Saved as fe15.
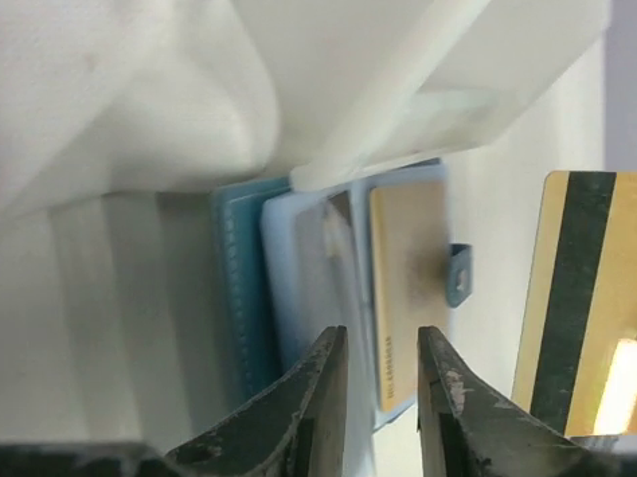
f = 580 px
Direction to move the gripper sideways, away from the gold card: left.
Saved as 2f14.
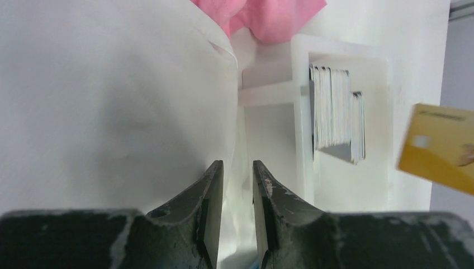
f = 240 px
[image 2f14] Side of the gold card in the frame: right.
